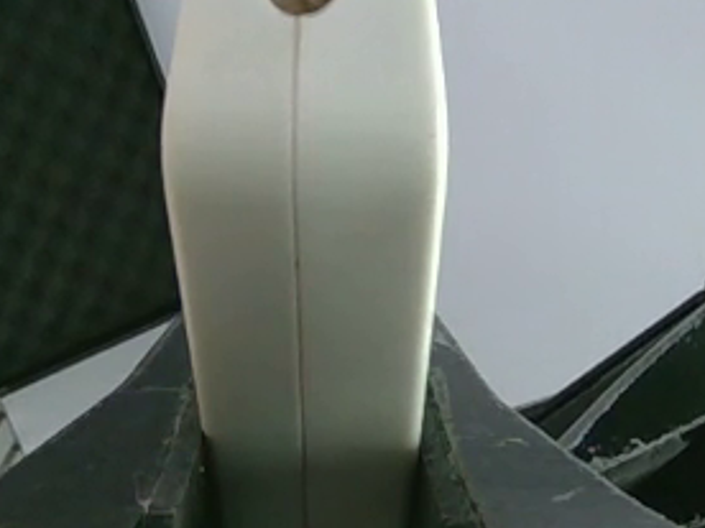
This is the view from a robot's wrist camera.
The distance from the camera to pixel (409,65) is 0.08 meters.
The estimated distance from pixel (627,468) to pixel (208,3) is 0.14 meters.
The direct distance between pixel (353,126) and pixel (185,110) works out to 0.01 meters.
Pixel (353,126) lies at roughly 0.07 meters from the camera.
From the look of it, pixel (208,3) is 0.08 meters from the camera.
Pixel (369,6) and pixel (19,77) sit about 0.71 meters from each other.
In camera coordinates, pixel (627,468) has a depth of 0.20 meters.
